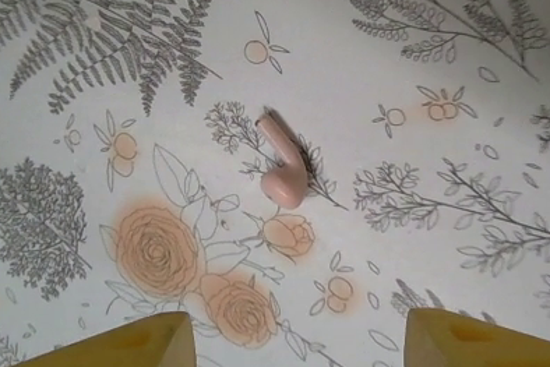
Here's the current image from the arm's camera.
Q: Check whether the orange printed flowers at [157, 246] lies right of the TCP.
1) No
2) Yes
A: 1) No
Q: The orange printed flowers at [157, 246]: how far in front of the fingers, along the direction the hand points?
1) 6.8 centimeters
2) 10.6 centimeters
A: 2) 10.6 centimeters
